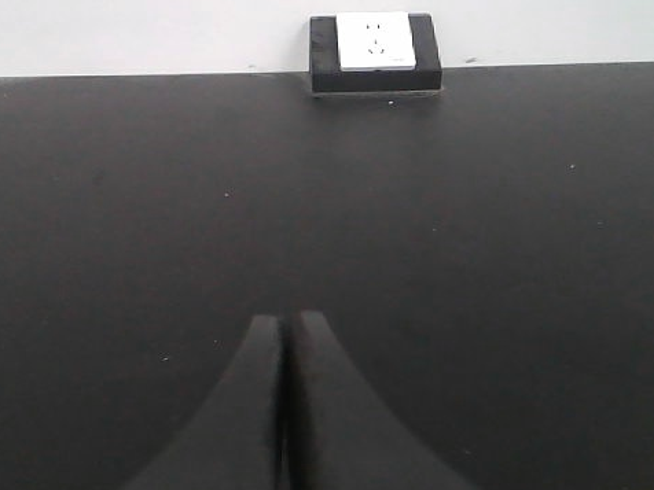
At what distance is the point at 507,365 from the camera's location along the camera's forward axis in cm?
36.7

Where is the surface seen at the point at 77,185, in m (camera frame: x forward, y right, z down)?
(0.547, -0.205, -0.048)

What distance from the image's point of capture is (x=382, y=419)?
0.086 metres

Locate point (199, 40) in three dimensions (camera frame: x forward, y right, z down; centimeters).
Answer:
(80.5, -15.5, -25.0)

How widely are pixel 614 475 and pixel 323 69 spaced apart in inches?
21.48

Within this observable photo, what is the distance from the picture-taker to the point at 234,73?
2.700ft

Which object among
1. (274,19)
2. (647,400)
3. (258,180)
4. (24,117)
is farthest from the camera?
(274,19)

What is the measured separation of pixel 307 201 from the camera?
529 mm

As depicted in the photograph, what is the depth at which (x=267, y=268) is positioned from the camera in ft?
1.458

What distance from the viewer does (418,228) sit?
19.41 inches

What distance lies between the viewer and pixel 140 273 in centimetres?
43.7

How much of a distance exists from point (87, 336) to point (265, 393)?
1.043 feet

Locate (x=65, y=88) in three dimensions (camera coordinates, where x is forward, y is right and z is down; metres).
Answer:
(0.767, -0.305, -0.183)

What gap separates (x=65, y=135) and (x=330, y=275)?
1.157 feet

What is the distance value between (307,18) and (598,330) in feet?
1.793

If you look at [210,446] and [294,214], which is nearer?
[210,446]

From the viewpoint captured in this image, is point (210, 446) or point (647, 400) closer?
point (210, 446)

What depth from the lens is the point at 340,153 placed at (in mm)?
612

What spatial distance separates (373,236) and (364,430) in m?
0.402

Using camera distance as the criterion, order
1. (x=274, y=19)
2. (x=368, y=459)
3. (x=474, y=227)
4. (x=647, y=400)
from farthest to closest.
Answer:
(x=274, y=19) → (x=474, y=227) → (x=647, y=400) → (x=368, y=459)

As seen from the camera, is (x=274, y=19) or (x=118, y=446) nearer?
(x=118, y=446)

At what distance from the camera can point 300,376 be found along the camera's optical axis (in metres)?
0.097

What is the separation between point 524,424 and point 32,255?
32.4 cm
